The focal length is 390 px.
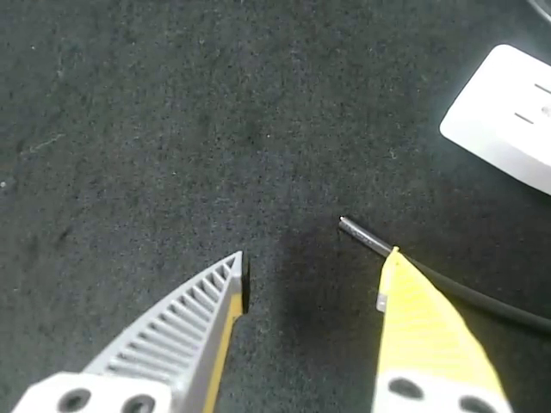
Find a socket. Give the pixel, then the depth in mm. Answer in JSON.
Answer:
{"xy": [507, 112], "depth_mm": 116}

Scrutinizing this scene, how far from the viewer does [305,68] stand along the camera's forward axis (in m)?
0.145

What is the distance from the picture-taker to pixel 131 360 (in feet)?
0.272

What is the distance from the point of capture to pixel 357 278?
0.132 metres

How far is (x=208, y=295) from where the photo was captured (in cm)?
10.7

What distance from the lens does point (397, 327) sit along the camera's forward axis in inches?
3.73

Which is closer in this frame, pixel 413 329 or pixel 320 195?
pixel 413 329

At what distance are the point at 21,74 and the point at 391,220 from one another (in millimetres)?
159

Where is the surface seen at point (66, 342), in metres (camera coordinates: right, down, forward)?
(-0.076, 0.050, 0.143)

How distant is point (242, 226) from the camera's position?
140 mm

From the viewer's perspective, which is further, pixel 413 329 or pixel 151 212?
pixel 151 212

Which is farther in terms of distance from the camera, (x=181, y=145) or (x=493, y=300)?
(x=181, y=145)

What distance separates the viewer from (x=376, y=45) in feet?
0.467

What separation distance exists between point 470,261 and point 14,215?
0.169 meters

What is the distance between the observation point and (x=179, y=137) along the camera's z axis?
14.8cm

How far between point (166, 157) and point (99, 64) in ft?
0.161

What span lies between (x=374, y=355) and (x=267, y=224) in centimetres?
5.6

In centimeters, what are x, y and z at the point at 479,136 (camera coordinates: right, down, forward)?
(6.4, -2.2, 12.1)
